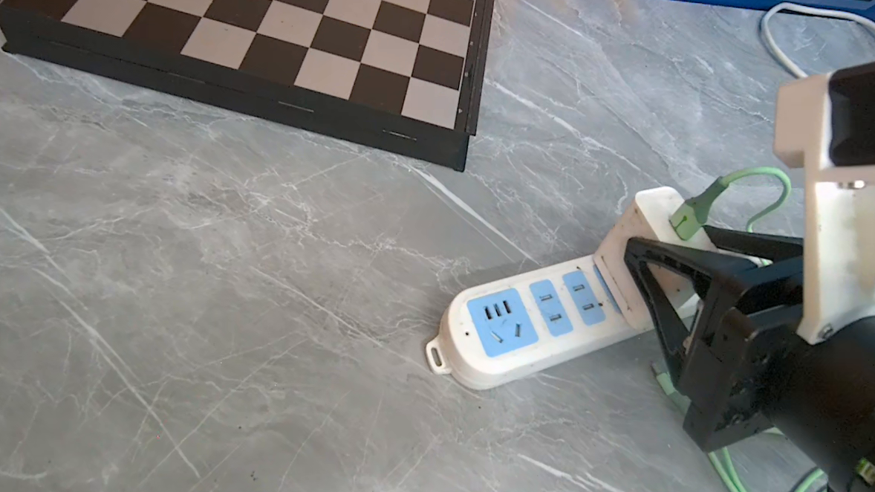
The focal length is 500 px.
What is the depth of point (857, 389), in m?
0.176
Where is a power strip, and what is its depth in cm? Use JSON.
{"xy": [538, 318], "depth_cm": 29.1}
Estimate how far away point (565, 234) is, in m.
0.364
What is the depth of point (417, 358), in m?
0.294
